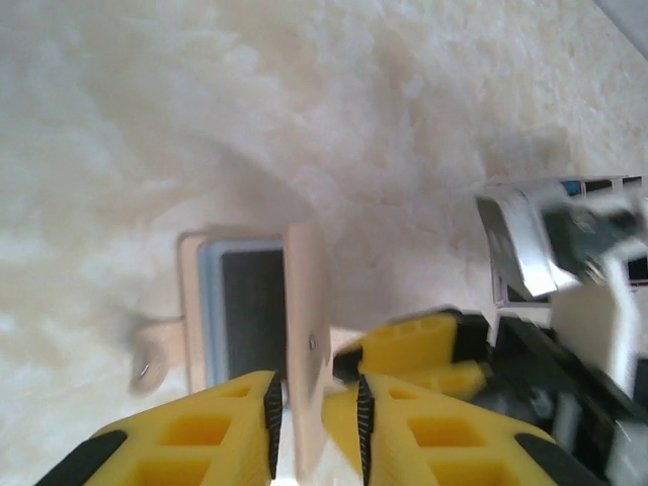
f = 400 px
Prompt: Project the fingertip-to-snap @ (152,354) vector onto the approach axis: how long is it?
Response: 76 mm

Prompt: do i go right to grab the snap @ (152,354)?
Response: no

